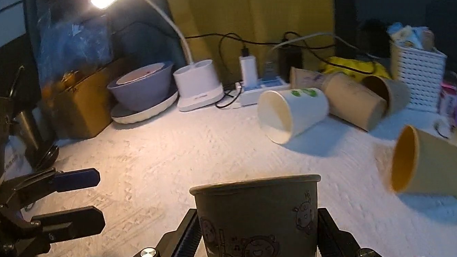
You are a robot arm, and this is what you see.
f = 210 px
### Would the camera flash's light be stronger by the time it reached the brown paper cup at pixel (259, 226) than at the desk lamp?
yes

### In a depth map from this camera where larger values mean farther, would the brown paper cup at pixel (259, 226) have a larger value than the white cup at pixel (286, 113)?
no

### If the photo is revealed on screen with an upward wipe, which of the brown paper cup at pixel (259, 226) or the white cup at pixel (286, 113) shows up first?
the brown paper cup

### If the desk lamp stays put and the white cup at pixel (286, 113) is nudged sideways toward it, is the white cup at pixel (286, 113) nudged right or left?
left

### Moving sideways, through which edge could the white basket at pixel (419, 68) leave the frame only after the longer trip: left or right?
left

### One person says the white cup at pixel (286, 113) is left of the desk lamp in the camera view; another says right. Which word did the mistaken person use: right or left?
left

